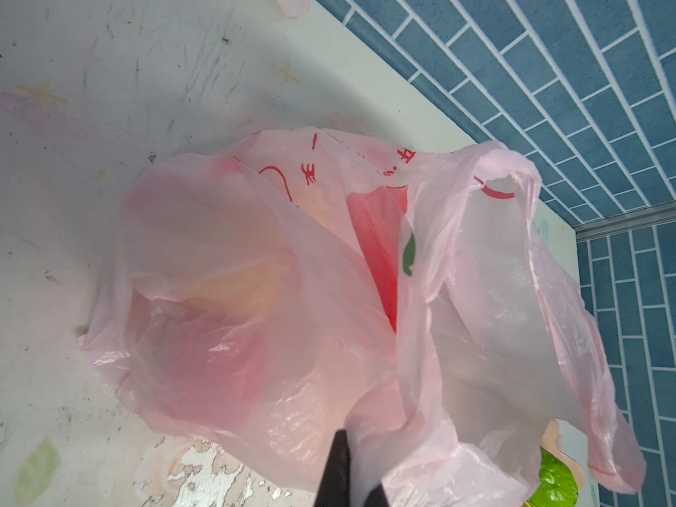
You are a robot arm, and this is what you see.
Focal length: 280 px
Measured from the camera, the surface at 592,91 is 0.429 m away.
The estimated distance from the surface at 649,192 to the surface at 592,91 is 0.355 m.
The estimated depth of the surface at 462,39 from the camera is 0.400 m.
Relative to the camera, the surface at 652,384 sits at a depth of 0.566 m.
